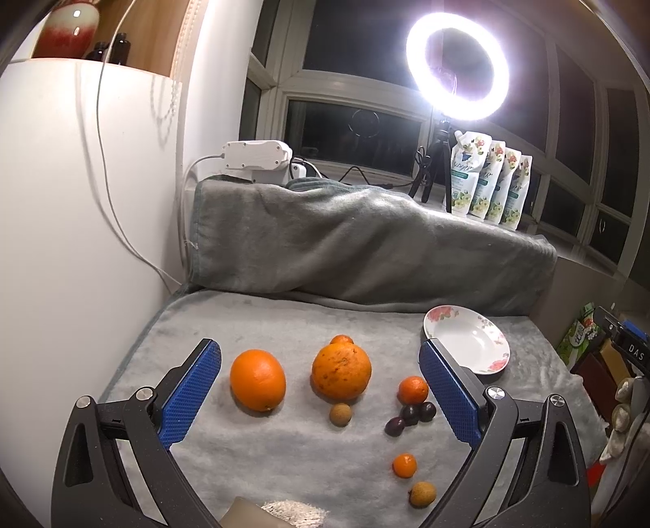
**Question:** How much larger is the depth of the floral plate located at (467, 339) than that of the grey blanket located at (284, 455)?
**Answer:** The floral plate located at (467, 339) is farther by 19.0 cm.

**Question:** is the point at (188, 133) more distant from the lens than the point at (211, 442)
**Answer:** yes

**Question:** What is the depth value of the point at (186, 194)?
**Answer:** 38.3 cm, roughly.

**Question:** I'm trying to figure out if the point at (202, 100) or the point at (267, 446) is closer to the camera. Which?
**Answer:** The point at (267, 446) is closest.

